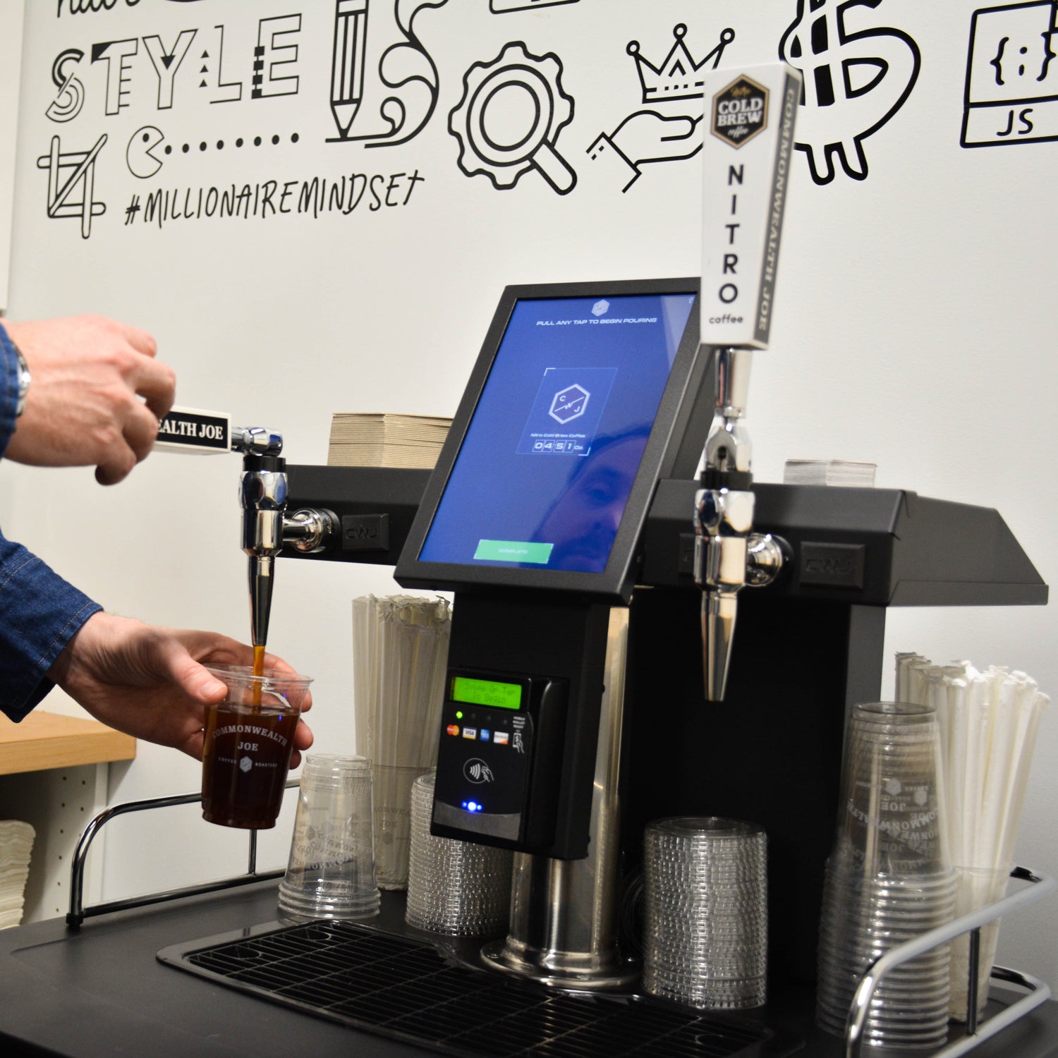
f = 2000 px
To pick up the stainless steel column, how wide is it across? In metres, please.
0.07 meters
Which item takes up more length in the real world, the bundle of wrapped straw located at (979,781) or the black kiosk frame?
the black kiosk frame
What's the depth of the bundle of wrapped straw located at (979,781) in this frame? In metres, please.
1.29 meters
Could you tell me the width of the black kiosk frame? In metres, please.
0.15 meters
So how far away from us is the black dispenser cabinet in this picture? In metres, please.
1.35 meters
